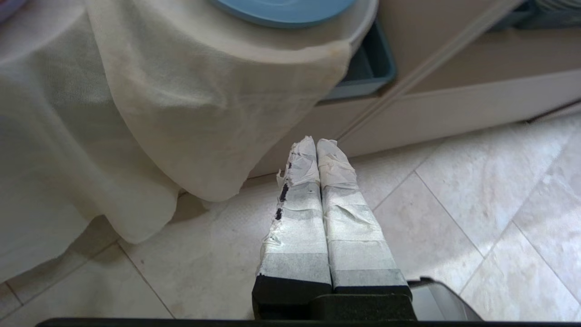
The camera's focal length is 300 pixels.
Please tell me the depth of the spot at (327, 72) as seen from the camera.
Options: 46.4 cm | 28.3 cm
28.3 cm

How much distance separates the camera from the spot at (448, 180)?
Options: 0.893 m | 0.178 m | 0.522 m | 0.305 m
0.893 m

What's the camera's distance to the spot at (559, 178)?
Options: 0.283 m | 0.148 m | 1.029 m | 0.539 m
1.029 m

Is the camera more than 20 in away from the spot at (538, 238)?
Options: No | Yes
Yes

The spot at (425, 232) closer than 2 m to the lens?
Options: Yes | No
Yes

